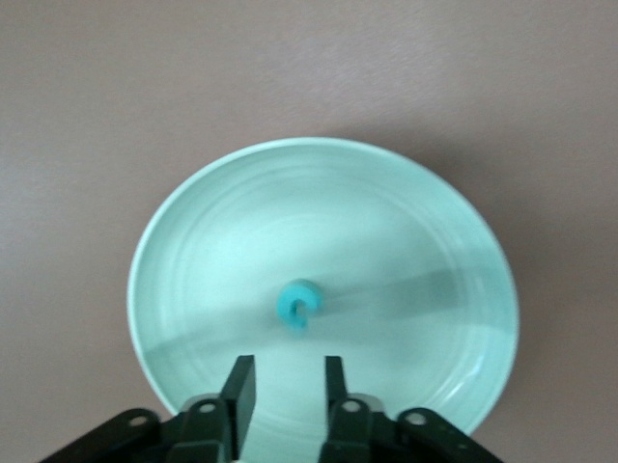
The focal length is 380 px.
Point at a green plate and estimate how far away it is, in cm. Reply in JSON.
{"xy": [386, 241], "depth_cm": 18.8}
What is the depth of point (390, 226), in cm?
18.4
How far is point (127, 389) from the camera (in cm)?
24.4
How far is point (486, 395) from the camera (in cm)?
18.8
